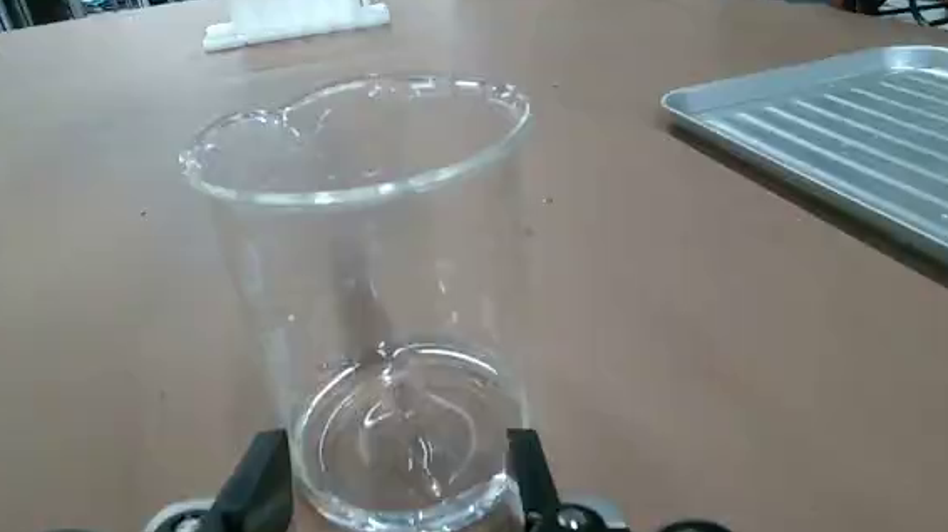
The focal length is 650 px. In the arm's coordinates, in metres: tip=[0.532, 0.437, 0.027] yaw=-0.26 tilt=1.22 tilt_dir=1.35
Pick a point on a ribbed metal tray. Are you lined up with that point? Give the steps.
Ribbed metal tray: at (855, 138)
Where the gripper would land if lowered straight down: (410, 491)
Gap right in the picture ≈ 0.221 m
Gap up in the picture ≈ 0.200 m
Picture right, in the arm's axes = (cos(yaw), sin(yaw)) = (cos(-0.26), sin(-0.26)) = (0.966, -0.257)
Picture up, in the arm's axes = (-sin(yaw), cos(yaw)) = (0.257, 0.966)
Move = gap right × picture right + gap up × picture up = 0.221 × (0.966, -0.257) + 0.200 × (0.257, 0.966) = (0.265, 0.136) m
New position = tip + move = (0.532, 0.437) + (0.265, 0.136) = (0.797, 0.573) m
Distance to move = √(0.265² + 0.136²) = 0.298 m
Lined up (within 0.02 m)? 0.298 ≥ 0.02, so no
